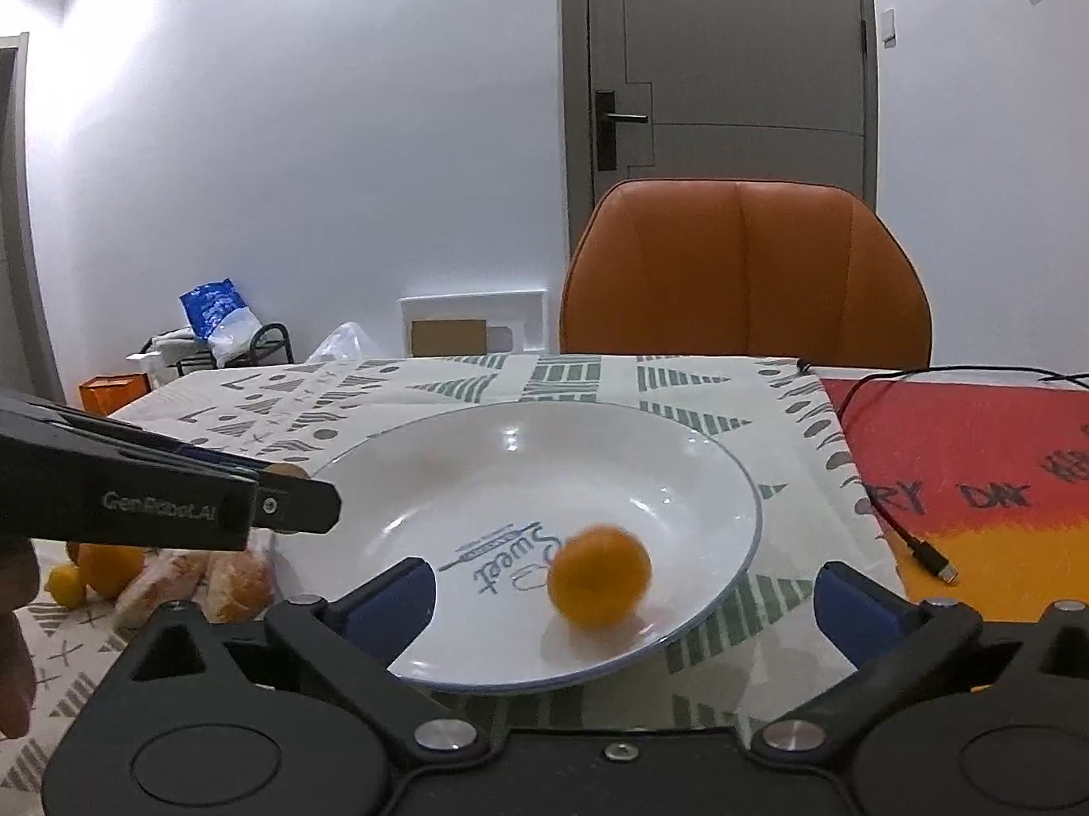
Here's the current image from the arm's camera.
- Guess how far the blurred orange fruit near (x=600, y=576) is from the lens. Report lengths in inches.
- 8 inches from the camera.
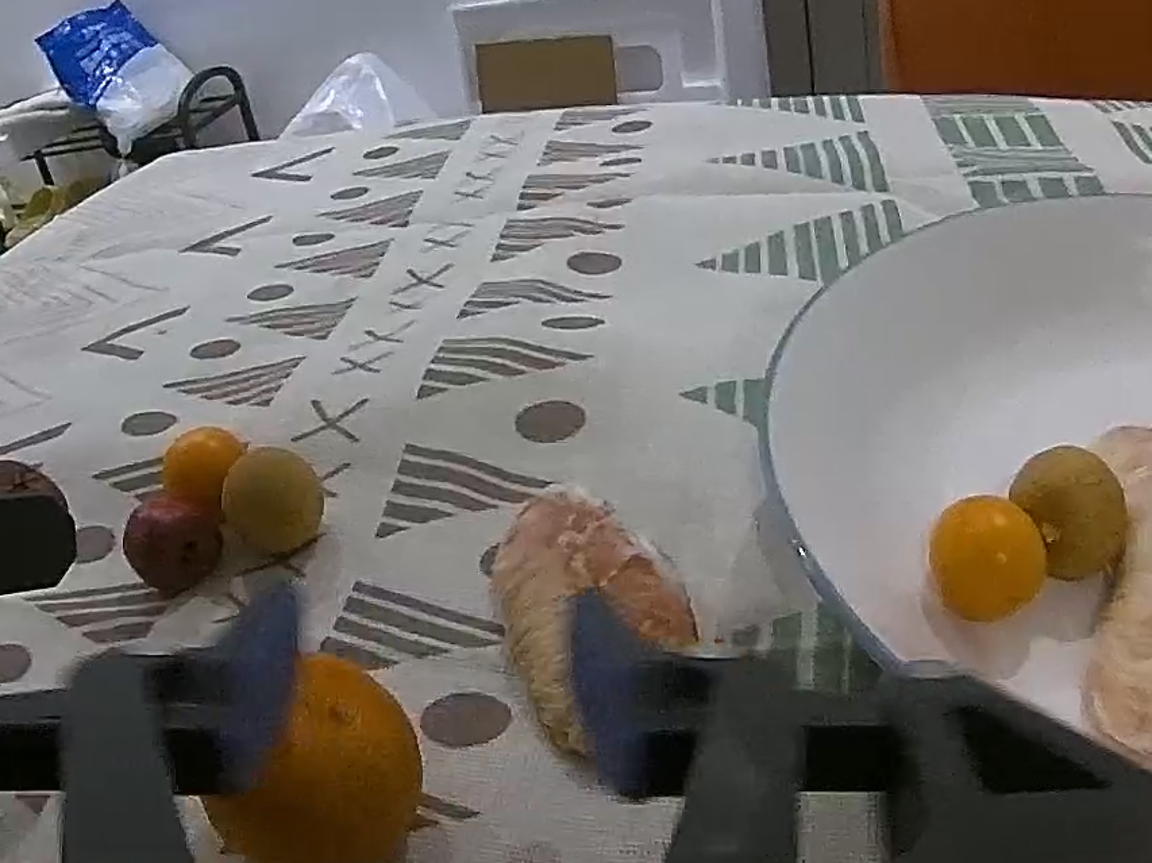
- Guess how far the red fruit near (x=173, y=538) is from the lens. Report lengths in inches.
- 10 inches from the camera.
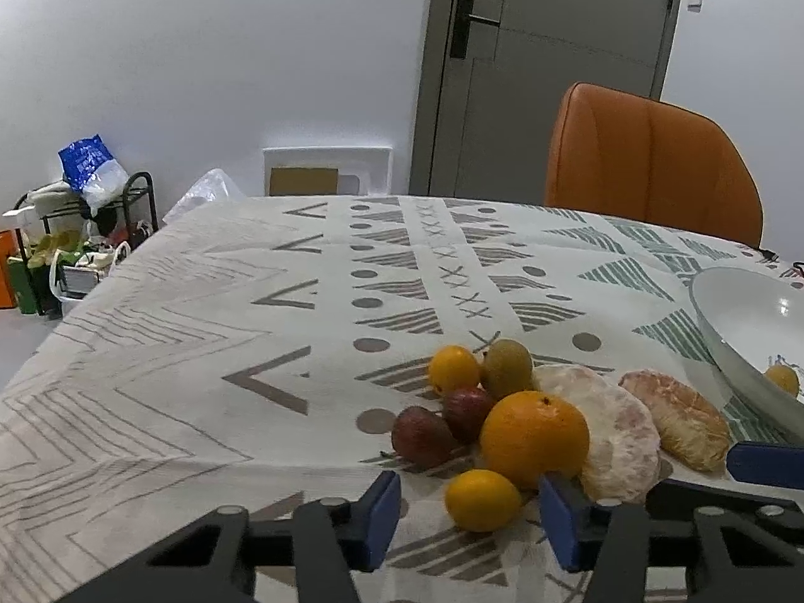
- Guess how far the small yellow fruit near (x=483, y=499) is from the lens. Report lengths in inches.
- 6 inches from the camera.
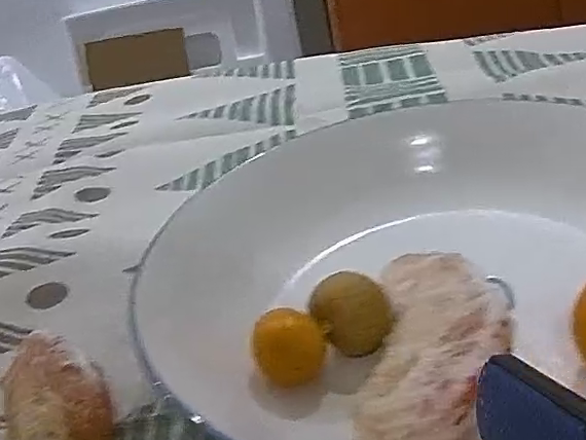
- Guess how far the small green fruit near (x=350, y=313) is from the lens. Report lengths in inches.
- 9 inches from the camera.
